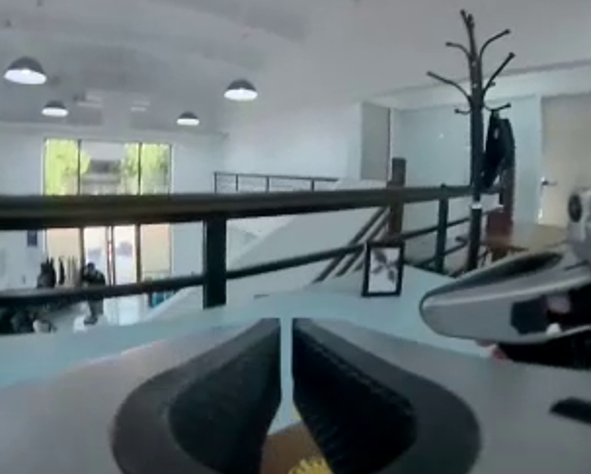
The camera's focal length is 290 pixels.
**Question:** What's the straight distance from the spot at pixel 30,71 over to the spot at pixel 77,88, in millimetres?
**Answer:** About 2806 millimetres.

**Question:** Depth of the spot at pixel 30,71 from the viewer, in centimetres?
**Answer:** Roughly 236 centimetres from the viewpoint.

